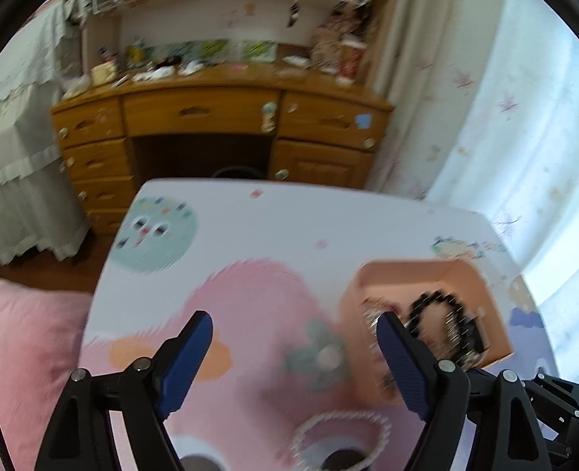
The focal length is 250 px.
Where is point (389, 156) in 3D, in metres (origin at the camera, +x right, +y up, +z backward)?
(0.315, 0.252, -0.709)

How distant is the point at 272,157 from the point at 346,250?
0.56m

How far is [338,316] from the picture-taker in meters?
0.22

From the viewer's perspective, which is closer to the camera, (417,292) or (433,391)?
(433,391)

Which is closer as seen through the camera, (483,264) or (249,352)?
(249,352)

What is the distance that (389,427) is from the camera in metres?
0.15

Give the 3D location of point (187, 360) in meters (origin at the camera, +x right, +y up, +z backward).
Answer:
(-0.040, -0.048, -0.081)

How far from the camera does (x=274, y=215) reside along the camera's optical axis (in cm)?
30.2

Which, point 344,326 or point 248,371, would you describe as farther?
point 344,326

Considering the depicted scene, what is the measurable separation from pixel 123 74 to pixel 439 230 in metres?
1.11

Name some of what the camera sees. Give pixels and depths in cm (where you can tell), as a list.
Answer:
- pearl bracelet (340,444)
- desk (253,234): 27.5 cm

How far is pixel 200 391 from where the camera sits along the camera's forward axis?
0.507 feet

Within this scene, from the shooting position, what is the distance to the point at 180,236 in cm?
25.7

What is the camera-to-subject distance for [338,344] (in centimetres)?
20.1

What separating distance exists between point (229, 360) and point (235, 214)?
0.17m

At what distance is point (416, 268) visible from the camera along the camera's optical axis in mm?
231

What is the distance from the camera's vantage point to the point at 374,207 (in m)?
0.35

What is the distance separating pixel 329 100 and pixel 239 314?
636mm
